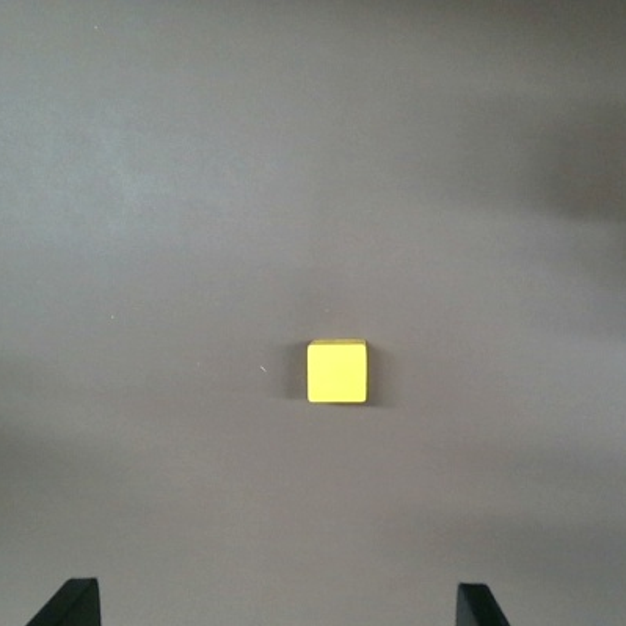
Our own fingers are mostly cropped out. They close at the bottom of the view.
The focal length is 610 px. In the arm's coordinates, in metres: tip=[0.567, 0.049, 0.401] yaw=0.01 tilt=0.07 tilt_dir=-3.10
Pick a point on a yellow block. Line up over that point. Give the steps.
Yellow block: pixel (339, 375)
Spot straight below the gripper: (336, 397)
Gap right in the image: about 0.003 m
Gap up in the image: about 0.018 m
Image right, in the arm's axes = (cos(yaw), sin(yaw)) = (cos(0.01), sin(0.01)) = (1.000, 0.010)
Image up, in the arm's axes = (-sin(yaw), cos(yaw)) = (-0.010, 1.000)
Move = gap right * image right + gap up * image up = 0.003 * (1.000, 0.010) + 0.018 * (-0.010, 1.000) = (0.003, 0.018) m
Goal = tip + move = (0.567, 0.049) + (0.003, 0.018) = (0.570, 0.067) m
Length of the move = sqrt(0.003^2 + 0.018^2) = 0.018 m
Lined up to begin with (within 0.02 m)? 0.018 < 0.02, so yes
